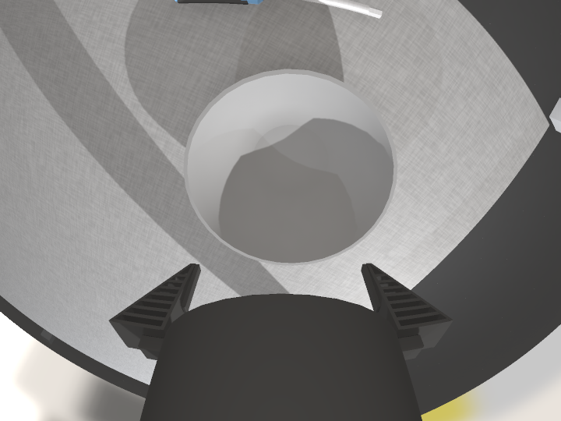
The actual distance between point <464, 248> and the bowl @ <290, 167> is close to 1.47m.
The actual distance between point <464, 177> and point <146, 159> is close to 0.31m.
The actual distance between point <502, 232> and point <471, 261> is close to 0.27m.
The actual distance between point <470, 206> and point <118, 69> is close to 0.37m.
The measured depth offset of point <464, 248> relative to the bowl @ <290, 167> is 1.02m.
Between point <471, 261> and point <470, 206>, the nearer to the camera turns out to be point <470, 206>.
